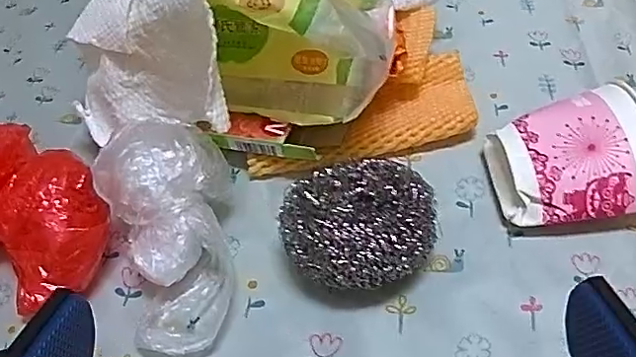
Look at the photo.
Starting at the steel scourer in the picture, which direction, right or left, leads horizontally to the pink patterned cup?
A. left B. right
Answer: B.
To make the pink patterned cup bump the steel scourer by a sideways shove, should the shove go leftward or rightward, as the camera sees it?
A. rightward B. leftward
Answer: B.
